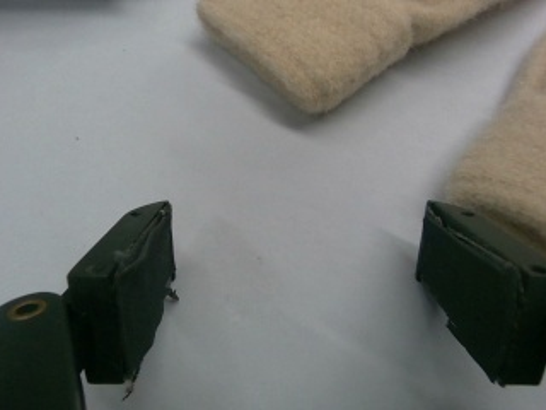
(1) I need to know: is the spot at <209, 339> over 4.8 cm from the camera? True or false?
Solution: true
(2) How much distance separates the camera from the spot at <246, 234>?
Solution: about 11.2 cm
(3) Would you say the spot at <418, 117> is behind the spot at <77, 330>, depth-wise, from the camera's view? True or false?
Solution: true
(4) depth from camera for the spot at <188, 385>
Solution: about 9.1 cm
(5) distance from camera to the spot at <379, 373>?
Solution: about 9.3 cm
